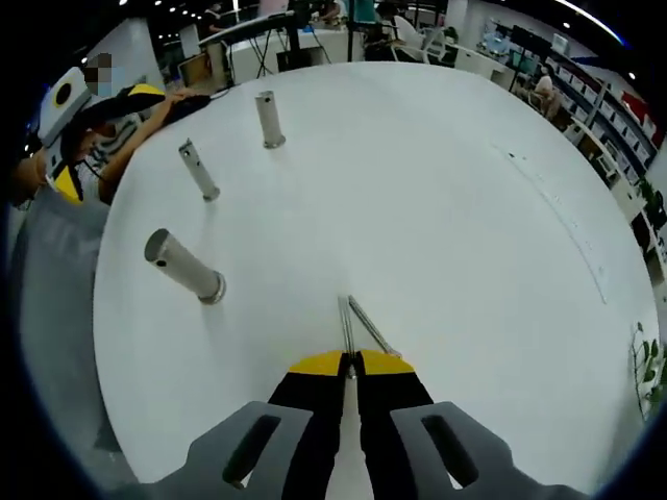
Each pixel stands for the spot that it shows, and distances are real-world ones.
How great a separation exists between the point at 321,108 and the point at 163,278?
28.3 centimetres

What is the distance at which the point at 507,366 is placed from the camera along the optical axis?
112mm

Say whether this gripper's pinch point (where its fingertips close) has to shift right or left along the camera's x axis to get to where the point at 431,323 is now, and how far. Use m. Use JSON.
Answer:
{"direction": "right", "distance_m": 0.053}

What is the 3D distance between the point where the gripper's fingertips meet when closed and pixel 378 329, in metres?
0.024

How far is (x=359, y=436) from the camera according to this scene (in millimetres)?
96

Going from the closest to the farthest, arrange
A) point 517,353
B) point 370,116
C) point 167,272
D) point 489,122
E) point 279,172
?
point 167,272
point 517,353
point 279,172
point 370,116
point 489,122

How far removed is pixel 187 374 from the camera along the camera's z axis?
0.351ft

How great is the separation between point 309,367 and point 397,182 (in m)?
0.163

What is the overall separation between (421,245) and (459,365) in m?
0.090

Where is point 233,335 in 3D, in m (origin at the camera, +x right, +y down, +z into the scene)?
(-0.071, 0.052, 0.123)

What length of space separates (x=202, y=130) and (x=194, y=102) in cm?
14.9

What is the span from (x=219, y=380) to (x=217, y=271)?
79 millimetres

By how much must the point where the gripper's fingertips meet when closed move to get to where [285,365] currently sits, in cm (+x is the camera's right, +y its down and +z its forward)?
(-3.9, 0.4, -0.8)

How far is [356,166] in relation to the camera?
19.7cm

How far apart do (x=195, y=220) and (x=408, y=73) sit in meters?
0.555

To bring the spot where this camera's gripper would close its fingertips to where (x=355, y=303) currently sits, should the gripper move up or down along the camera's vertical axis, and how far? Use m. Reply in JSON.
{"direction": "up", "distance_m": 0.031}

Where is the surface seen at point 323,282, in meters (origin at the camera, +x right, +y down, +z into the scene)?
(-0.013, 0.018, 0.142)

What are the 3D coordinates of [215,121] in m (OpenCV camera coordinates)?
(-0.209, -0.217, 0.265)

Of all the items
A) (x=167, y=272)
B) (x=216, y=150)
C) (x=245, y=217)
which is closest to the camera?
(x=167, y=272)

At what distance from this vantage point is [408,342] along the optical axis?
4.89 inches

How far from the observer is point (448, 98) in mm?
317

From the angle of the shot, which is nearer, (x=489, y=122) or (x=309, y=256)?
(x=309, y=256)

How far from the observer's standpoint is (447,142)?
22.8cm

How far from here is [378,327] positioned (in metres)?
0.129

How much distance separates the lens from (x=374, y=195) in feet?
0.586
